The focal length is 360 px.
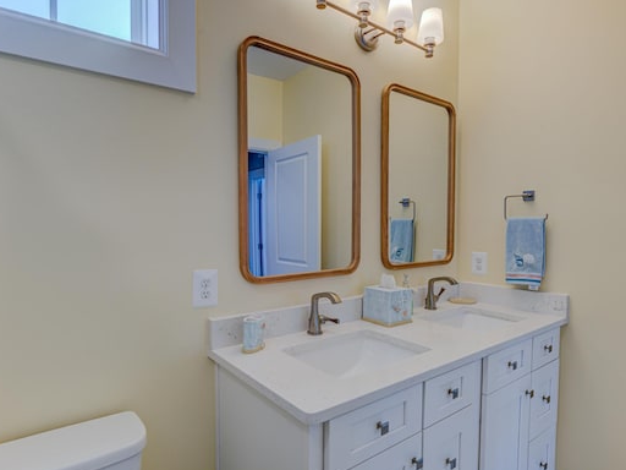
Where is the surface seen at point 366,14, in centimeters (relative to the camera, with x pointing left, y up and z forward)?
(-20, 86, 141)

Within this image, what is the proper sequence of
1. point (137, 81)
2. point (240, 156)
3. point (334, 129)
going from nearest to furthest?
point (137, 81), point (240, 156), point (334, 129)

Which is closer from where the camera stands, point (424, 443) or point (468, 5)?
point (424, 443)

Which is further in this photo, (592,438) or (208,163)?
(592,438)

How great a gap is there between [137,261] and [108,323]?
20cm

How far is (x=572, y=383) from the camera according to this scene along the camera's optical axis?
167 centimetres

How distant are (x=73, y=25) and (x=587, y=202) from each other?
2005 millimetres

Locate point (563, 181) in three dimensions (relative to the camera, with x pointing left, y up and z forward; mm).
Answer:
(-1126, 239, 1674)

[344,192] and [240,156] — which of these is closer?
[240,156]

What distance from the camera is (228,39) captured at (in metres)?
1.21

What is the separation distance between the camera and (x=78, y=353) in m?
0.96

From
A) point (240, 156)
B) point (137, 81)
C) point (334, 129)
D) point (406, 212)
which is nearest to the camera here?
point (137, 81)

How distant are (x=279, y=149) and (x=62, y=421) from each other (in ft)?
3.54

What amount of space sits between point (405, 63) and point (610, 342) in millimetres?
1538

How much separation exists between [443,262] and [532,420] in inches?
31.4

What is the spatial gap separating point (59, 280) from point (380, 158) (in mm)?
1345

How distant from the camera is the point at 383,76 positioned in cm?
170

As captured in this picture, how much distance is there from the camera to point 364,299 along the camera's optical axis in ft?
5.10

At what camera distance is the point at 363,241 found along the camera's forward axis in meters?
1.63

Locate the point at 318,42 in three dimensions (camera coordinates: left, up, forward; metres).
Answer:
(-0.02, 0.78, 1.45)

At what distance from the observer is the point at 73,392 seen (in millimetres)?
951

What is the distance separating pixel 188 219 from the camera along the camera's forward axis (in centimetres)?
114

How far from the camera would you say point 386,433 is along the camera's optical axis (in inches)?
37.0
